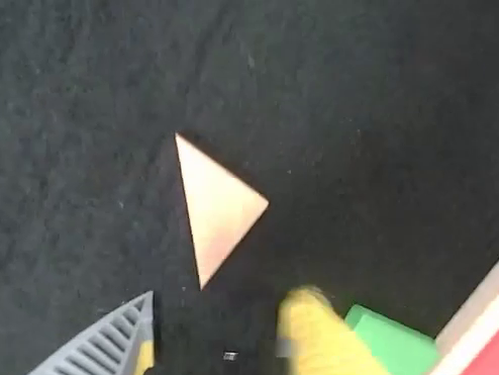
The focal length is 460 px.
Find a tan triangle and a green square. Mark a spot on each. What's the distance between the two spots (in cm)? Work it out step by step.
Tan triangle: at (224, 207), depth ≈ 14.0 cm
Green square: at (408, 353), depth ≈ 15.6 cm
Difference across the image ≈ 8.0 cm
Depth difference = 15.6 - 14.0 = 1.6 cm
Straight-line distance = sqrt(difference across the image^2 + depth difference^2) = sqrt(8.0^2 + 1.6^2) = 8.2 cm
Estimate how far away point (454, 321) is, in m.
0.161
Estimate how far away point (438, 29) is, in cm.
13.4
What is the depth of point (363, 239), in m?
0.153
